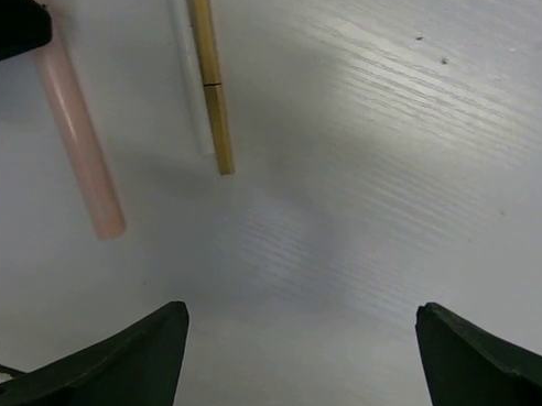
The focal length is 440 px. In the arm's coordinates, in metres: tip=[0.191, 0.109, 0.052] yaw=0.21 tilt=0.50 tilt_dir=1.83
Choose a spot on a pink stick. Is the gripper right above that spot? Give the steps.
Pink stick: pixel (54, 67)
Where the gripper would land: (305, 240)
Error right in the image ~ -0.109 m
Error up in the image ~ 0.080 m
Image right, in the arm's axes = (cos(yaw), sin(yaw)) = (cos(0.21), sin(0.21)) = (0.978, 0.208)
Image up, in the arm's axes = (-sin(yaw), cos(yaw)) = (-0.208, 0.978)
Move = error right * image right + error up * image up = -0.109 * (0.978, 0.208) + 0.080 * (-0.208, 0.978) = (-0.123, 0.056) m
Target = tip + move = (0.191, 0.109) + (-0.123, 0.056) = (0.068, 0.165) m
Distance to move = sqrt((-0.123)**2 + 0.056**2) = 0.135 m
Lined up (within 0.02 m)? 0.135 >= 0.02, so no
